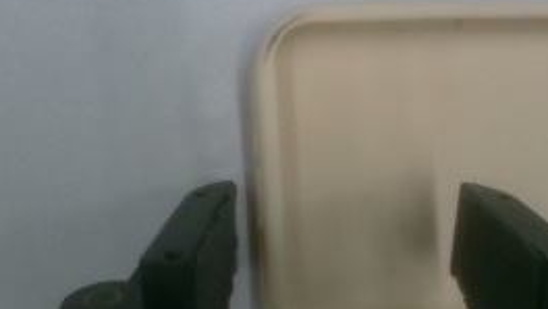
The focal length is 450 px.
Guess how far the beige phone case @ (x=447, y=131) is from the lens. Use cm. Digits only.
11.1
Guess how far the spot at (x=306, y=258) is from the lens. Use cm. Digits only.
11.1
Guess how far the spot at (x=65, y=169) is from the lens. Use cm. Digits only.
10.6
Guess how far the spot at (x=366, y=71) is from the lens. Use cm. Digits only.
10.9
